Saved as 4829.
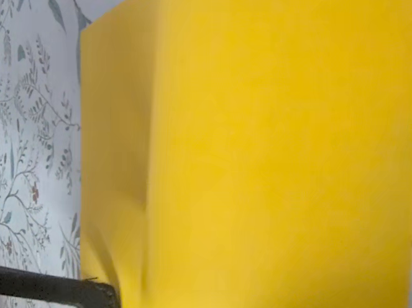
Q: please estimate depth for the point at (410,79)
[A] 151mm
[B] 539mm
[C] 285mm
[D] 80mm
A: D
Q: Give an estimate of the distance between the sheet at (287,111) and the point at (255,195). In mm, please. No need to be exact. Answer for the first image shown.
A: 22mm
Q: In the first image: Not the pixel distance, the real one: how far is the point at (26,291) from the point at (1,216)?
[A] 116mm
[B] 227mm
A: B
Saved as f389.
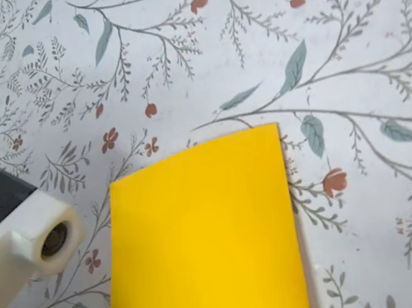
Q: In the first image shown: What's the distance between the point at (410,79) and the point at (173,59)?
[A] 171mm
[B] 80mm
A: B
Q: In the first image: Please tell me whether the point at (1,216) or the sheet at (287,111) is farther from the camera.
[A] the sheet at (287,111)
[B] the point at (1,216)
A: B
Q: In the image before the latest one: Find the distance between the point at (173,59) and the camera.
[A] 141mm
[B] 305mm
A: A
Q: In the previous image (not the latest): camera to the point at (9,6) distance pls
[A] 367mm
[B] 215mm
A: A
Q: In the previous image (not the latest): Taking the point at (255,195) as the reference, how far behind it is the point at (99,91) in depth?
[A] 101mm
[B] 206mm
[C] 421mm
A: A
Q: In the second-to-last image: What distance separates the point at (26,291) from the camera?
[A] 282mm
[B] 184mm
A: B
